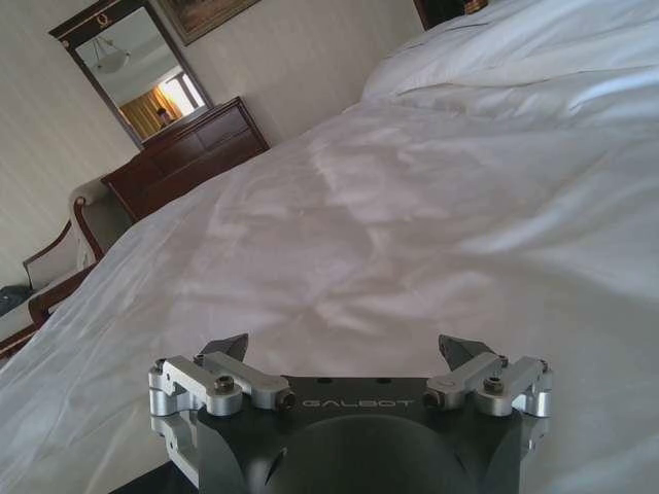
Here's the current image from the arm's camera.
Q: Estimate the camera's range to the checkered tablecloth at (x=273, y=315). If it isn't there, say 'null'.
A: null
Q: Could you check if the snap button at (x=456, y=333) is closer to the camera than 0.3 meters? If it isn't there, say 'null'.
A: null
